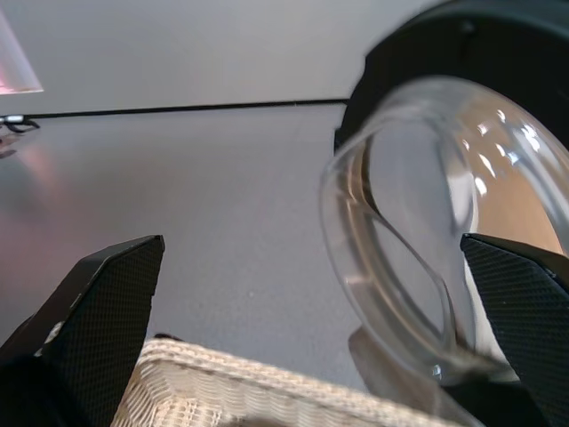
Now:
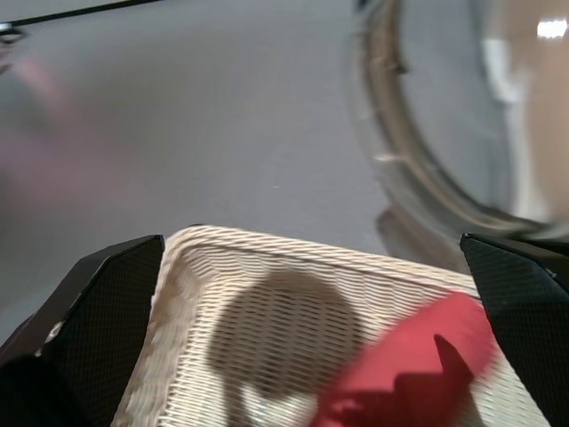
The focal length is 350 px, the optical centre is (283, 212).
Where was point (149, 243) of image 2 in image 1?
on the gripper
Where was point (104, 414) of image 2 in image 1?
on the gripper
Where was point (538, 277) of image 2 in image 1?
on the gripper
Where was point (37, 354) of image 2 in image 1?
on the gripper
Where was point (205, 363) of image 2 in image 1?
out of view
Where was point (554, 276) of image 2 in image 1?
on the gripper
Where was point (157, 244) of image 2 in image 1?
on the gripper
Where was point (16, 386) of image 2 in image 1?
on the gripper
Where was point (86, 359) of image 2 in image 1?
on the gripper
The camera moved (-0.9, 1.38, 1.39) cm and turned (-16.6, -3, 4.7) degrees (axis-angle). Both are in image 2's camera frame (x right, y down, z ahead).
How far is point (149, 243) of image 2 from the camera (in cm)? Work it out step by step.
In image 1: it moves with the camera, so can't triangulate
Depth ≈ 10.1 cm
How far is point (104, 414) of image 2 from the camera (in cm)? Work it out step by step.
In image 1: it moves with the camera, so can't triangulate
Depth ≈ 7.1 cm
